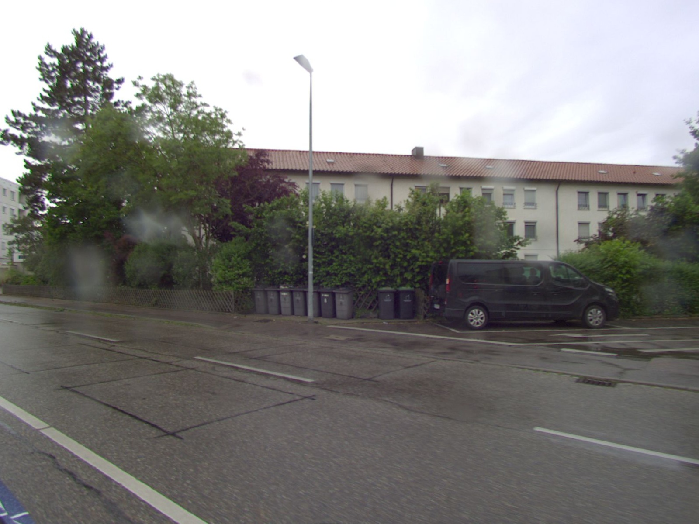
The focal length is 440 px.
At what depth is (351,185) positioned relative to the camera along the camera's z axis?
33729 millimetres

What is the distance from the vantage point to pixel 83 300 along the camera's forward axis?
23395 millimetres

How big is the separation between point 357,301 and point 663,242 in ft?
37.6

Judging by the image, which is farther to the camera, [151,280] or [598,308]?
[151,280]

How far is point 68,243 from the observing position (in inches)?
925

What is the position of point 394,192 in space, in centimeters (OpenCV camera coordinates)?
(351, -532, 3445)

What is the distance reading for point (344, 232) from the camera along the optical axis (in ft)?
49.8

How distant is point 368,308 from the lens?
15294mm

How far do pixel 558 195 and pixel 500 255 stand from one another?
26135 millimetres

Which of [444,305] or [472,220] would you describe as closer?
[444,305]

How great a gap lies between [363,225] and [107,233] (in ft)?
46.1

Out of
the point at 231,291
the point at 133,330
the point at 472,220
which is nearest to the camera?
the point at 133,330

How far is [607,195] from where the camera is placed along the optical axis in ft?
126

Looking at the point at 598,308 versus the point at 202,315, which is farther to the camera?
the point at 202,315

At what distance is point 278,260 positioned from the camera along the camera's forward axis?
53.9ft

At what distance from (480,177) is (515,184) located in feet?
11.2

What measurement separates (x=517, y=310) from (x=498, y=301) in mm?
594

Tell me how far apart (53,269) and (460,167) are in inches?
1226

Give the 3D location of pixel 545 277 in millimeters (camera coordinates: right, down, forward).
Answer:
(5531, 436, 12597)

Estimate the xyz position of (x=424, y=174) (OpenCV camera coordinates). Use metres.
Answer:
(5.88, -6.66, 34.51)

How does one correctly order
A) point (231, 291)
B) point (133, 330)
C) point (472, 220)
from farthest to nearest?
point (231, 291) > point (472, 220) > point (133, 330)

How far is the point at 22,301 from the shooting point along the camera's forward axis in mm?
26570

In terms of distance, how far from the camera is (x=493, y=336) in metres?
11.4
